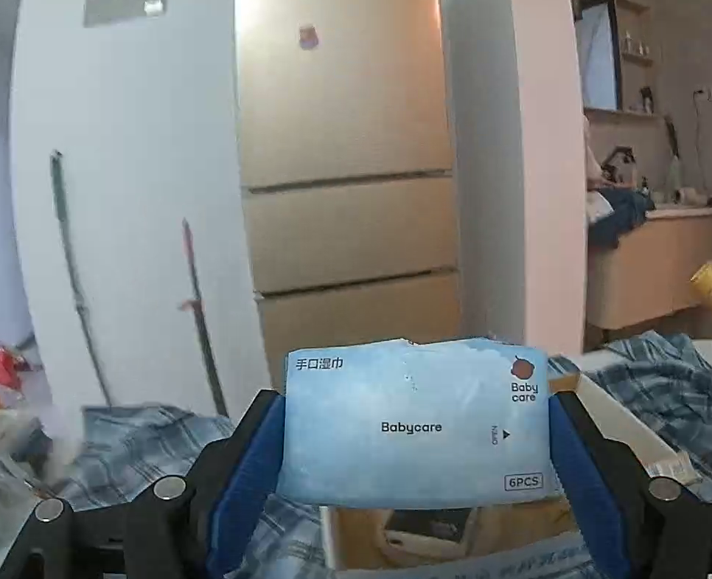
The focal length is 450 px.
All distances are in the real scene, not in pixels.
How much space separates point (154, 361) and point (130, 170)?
679 mm

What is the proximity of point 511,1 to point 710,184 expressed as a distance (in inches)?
52.89

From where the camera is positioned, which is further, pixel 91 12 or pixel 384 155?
pixel 91 12

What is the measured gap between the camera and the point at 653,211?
1.317 metres

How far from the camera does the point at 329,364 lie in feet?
0.388

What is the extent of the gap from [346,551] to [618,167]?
6.238 ft

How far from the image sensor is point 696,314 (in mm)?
1760

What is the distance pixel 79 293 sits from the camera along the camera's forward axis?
1434 millimetres

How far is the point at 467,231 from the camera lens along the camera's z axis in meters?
1.629

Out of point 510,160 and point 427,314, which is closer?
point 427,314

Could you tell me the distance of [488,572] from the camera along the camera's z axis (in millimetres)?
208

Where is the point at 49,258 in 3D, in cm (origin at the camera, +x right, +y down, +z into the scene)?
(-113.1, -10.2, 138.0)

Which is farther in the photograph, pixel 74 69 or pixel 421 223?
pixel 74 69

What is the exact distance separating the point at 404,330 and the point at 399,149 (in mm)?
453

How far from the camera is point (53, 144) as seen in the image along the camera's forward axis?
130.0 cm

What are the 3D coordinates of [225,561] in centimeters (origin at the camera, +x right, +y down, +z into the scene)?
(-2.6, 5.0, 7.1)

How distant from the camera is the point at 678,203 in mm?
1608

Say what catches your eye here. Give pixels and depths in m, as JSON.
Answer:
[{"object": "dark pack", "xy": [430, 526], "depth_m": 0.232}, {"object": "open cardboard box", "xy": [455, 570], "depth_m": 0.205}, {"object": "light blue Babycare wet-wipe pack", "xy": [415, 430], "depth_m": 0.109}]
